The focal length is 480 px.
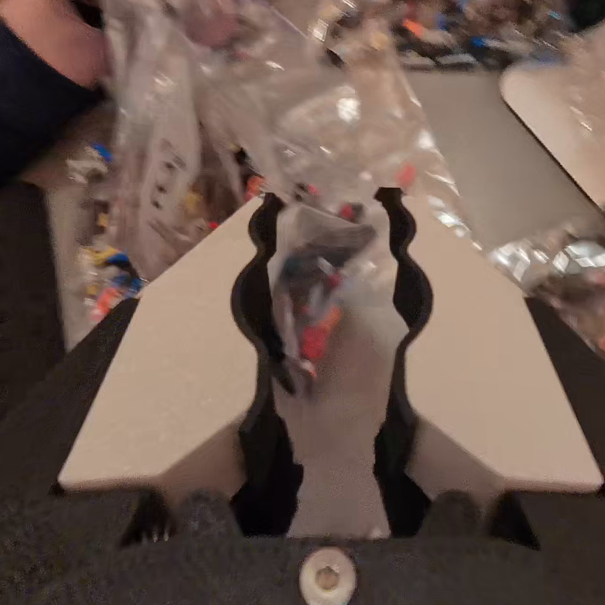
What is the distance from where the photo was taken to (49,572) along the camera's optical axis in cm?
5.9

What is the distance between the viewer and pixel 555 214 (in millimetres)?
270

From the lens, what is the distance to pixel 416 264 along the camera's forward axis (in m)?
0.10

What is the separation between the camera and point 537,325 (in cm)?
8.5

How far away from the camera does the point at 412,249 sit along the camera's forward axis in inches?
4.13

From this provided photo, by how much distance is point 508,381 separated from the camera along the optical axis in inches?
3.00

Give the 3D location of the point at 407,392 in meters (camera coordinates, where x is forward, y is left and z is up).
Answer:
(0.076, -0.017, -0.013)

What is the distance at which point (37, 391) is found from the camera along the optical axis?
7.9 cm

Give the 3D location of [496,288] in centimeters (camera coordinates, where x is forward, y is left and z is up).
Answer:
(9.4, -3.9, 0.3)

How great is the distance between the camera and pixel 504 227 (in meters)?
0.28

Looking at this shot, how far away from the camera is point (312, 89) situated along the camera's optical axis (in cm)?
34.7
